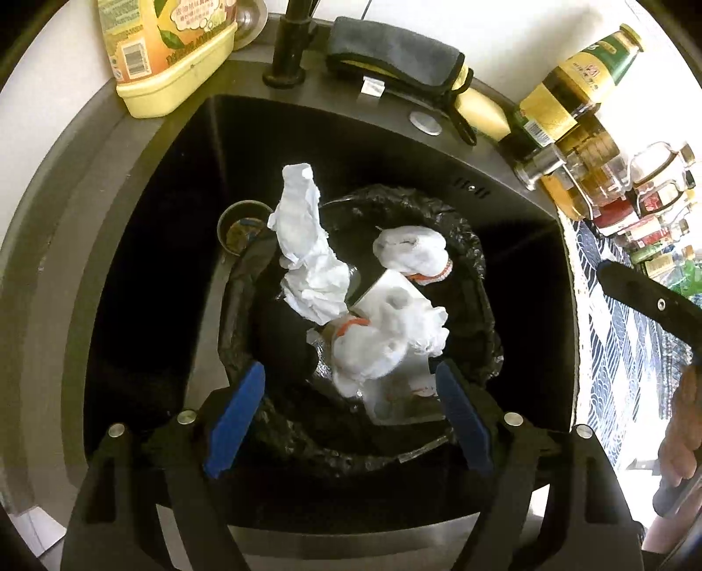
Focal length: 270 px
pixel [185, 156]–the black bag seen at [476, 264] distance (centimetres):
28.9
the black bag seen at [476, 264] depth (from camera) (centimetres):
25.6
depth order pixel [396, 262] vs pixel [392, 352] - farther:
pixel [396, 262]
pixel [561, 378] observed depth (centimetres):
21.3
